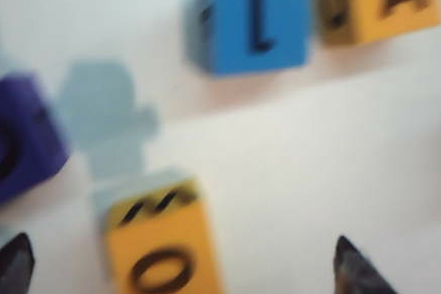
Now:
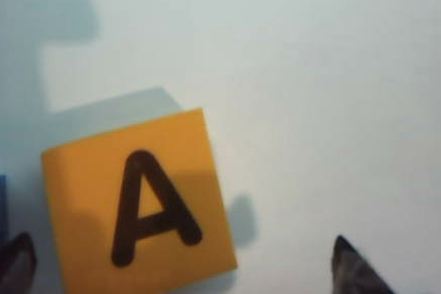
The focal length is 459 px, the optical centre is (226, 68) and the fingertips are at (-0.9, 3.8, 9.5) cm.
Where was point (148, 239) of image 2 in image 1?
[396, 6]
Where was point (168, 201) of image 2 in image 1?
out of view
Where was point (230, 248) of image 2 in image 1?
[438, 15]
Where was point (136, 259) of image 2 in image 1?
[388, 17]
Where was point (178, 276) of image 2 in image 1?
[407, 28]
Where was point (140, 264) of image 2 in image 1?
[389, 20]
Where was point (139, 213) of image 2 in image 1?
out of view
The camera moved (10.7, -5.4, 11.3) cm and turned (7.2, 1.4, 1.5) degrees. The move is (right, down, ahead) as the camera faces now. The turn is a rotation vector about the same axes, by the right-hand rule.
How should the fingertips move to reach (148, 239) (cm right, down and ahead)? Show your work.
Match in image 1: (396, 6)
Lens distortion: small
Without the rotation = (396, 6) rotated by (-7.2, -1.4, -1.5) degrees = (381, 60)
Shift in x = 381 - 148 = 233 px
Pixels from centre = 381 - 226 = 155 px
Depth = (focal length * move right - pixels from centre * move ahead) / shift = (459 * 10.7 - 155 * 11.3) / 233 = (4911.3 - 1751.5) / 233 = 3159.8 / 233 = 13.6 cm
Right of the camera = (x - centre x) * depth / focal length = (148 - 226) * 13.6 / 459 = -2.3 cm
Down from the camera = (y - centre y) * depth / focal length = (239 - 68) * 13.6 / 459 = 5.1 cm
From the fingertips = (right, down, depth) - fingertips = (-2.3, 5.1, 13.6) - (-0.9, 3.8, 9.5) = (-1.4, 1.3, 4.1) cm
Between the fingers? no
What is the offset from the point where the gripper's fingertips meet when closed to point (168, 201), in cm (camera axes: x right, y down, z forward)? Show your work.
Match in image 1: out of view, so can't triangulate
Estimated depth: about 13.8 cm
Right of the camera = (x - centre x) * depth / focal length = (168 - 226) * 13.8 / 459 = -1.7 cm
Down from the camera = (y - centre y) * depth / focal length = (201 - 68) * 13.8 / 459 = 4.0 cm
From the fingertips = (right, down, depth) - fingertips = (-1.7, 4.0, 13.8) - (-0.9, 3.8, 9.5) = (-0.8, 0.2, 4.3) cm
Between the fingers? no
